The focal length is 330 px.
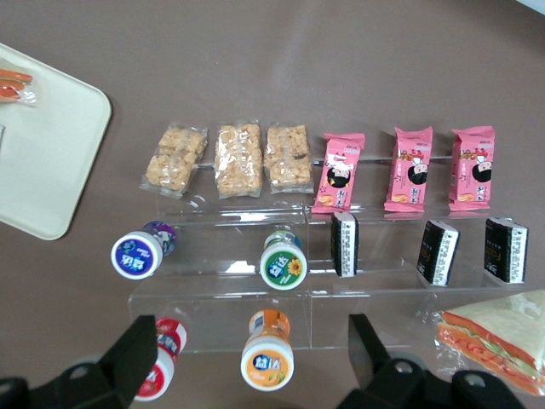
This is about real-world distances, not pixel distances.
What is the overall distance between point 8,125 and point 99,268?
0.27 m

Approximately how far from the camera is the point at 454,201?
1.593 feet

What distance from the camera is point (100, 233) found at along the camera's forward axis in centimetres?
55.2

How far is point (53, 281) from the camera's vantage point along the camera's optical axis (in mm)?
563

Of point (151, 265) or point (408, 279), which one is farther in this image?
point (408, 279)

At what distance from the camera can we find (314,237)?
0.55m

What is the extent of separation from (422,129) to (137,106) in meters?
0.46

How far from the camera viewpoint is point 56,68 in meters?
0.51

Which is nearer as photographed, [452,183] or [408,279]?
[452,183]

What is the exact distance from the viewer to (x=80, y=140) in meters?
0.53

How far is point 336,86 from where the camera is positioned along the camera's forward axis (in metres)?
0.51

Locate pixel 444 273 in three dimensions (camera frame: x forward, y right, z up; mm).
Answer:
(411, 213, -87)

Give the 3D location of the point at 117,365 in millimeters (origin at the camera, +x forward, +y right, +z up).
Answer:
(106, -52, -52)

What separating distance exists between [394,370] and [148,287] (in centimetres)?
54.3

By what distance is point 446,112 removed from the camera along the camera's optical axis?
0.52 meters

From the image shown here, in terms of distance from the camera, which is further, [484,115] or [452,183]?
[484,115]

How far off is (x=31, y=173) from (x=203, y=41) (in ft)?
1.17

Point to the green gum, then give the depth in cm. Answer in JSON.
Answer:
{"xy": [283, 263], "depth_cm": 38.0}
